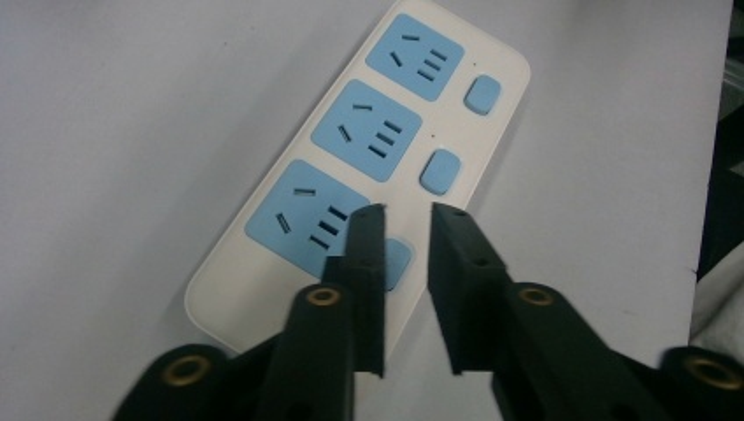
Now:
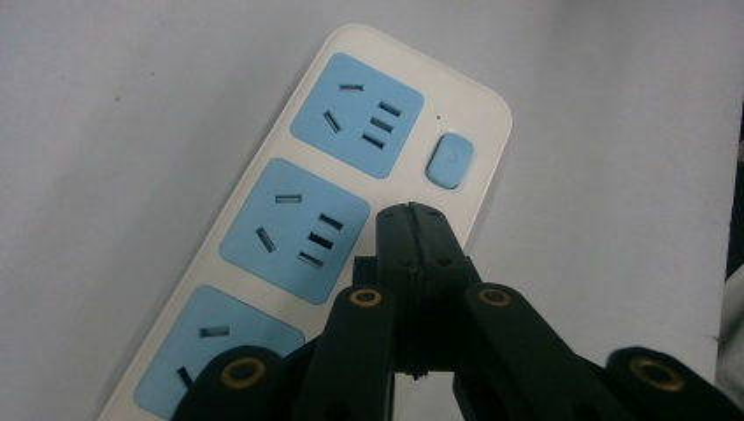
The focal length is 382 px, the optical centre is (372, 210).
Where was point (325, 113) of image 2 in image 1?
[391, 53]
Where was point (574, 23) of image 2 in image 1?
[581, 21]
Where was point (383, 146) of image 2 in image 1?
[433, 80]
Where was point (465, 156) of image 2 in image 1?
[495, 92]
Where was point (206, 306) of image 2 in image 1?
[298, 174]
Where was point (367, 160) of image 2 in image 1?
[421, 88]
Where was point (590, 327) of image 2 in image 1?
[589, 250]
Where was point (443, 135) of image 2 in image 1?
[478, 76]
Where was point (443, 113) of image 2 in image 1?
[478, 61]
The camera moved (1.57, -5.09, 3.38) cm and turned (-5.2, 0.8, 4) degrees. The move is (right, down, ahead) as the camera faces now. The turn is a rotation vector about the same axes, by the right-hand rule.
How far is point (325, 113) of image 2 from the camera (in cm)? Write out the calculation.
In image 1: (391, 53)
Lens distortion: small
Without the rotation = (391, 53) rotated by (5.2, -0.8, -4) degrees = (374, 10)
Parallax in y = 10 - 113 = -103 px
Pixels from centre = 10 - 210 = -200 px
Depth = (focal length * move down - pixels from centre * move ahead) / parallax = (382 * (-5.09) - (-200) * 3.38) / (-103) = (-1944.38 - (-676)) / (-103) = -1268.38 / (-103) = 12.3 cm
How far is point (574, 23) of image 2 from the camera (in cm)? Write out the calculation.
In image 1: (581, 21)
Lens distortion: small
Without the rotation = (581, 21) rotated by (5.2, -0.8, -4) degrees = (569, -38)
Parallax in y = -38 - 23 = -61 px
Pixels from centre = -38 - 210 = -248 px
Depth = (focal length * move down - pixels from centre * move ahead) / parallax = (382 * (-5.09) - (-248) * 3.38) / (-61) = (-1944.38 - (-838.24)) / (-61) = -1106.14 / (-61) = 18.1 cm
